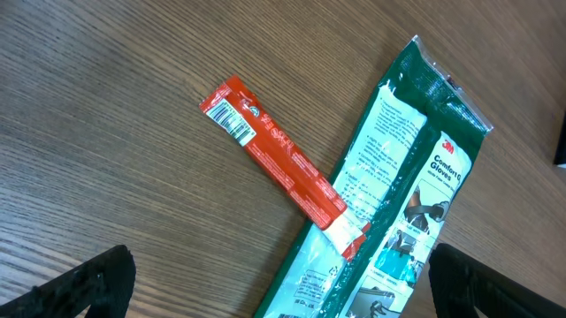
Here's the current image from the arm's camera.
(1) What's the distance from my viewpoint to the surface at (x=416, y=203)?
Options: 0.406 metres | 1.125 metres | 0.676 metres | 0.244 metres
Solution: 0.244 metres
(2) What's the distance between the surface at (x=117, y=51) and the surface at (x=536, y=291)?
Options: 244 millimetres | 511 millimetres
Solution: 511 millimetres
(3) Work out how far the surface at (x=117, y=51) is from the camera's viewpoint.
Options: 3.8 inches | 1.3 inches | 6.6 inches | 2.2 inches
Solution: 6.6 inches
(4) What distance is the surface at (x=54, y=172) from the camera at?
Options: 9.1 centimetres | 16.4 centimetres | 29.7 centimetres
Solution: 16.4 centimetres
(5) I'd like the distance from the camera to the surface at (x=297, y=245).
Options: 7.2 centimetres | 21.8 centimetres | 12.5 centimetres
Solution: 21.8 centimetres
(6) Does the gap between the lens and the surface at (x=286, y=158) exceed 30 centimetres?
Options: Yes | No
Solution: No
